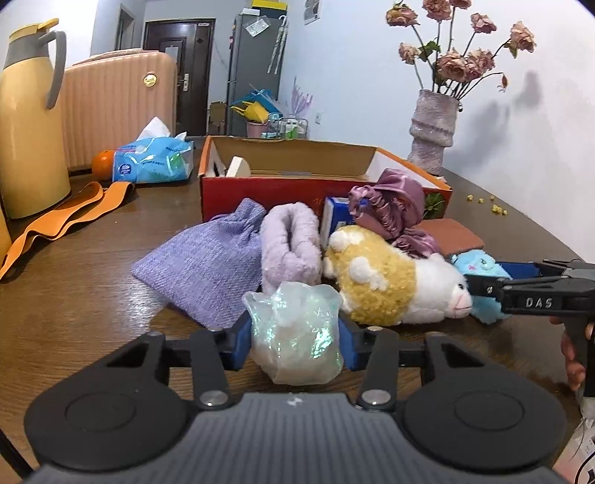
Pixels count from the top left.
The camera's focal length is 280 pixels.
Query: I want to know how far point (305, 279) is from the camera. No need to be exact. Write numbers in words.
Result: nineteen centimetres
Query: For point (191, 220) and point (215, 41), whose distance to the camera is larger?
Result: point (215, 41)
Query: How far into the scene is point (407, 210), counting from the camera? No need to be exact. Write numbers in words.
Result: twenty-four centimetres
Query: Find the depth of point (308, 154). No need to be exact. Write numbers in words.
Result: fifty centimetres
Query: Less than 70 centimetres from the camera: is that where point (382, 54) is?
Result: no
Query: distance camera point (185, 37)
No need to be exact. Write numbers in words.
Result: three hundred twenty-six centimetres
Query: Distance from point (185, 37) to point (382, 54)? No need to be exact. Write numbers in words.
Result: three hundred ninety-five centimetres
